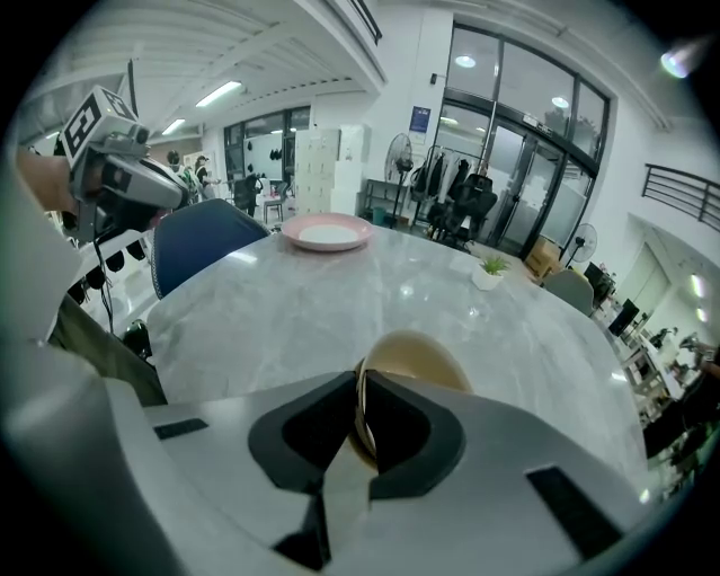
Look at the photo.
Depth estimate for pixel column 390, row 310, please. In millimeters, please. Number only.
268
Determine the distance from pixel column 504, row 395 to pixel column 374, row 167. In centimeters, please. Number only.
346.6
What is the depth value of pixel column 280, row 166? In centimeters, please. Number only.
348.1
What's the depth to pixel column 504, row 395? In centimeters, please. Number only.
16.3
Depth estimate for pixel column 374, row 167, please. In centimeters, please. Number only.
271.7
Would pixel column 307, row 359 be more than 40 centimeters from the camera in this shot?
no
